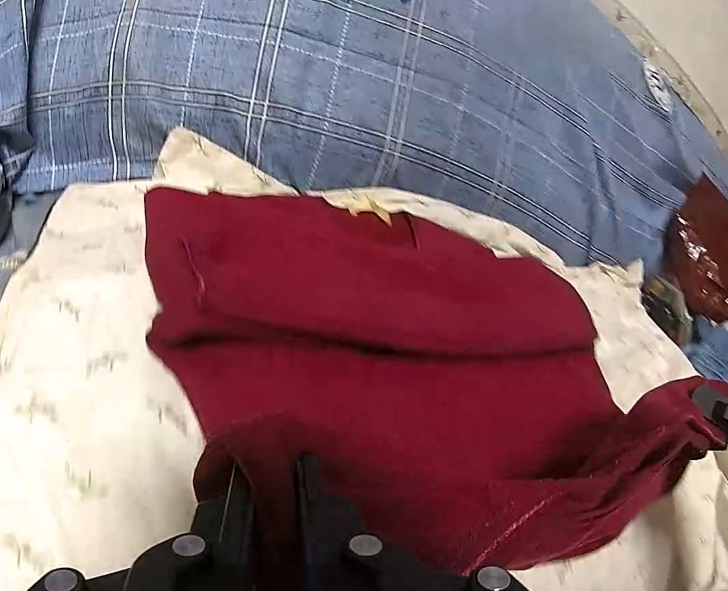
1. Where in the image do you see the cream leaf-print cushion, and how far from the camera (in centimetres)?
(57, 421), 15.6 centimetres
2. Does this frame include the dark red garment?
yes
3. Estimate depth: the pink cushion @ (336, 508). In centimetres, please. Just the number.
not in this picture
4. depth from camera for the blue plaid quilt @ (329, 61)
In centimetres, please. Just the number.
40.4
